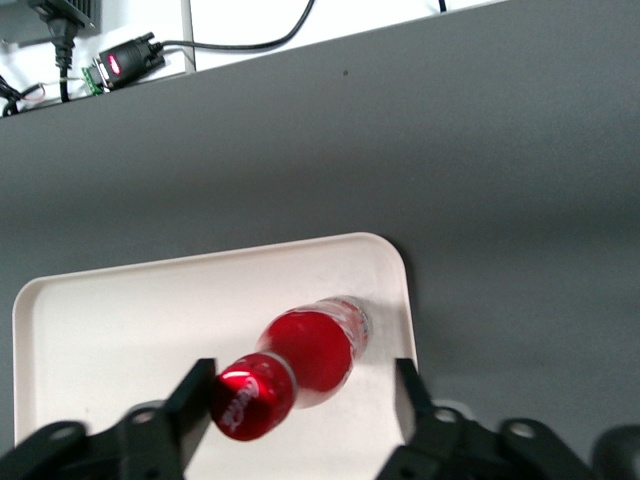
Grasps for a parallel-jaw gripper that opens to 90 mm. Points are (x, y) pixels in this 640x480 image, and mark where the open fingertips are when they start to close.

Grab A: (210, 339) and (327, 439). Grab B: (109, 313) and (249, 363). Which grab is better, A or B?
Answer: A

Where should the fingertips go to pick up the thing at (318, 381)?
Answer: [[249, 319], [324, 418]]

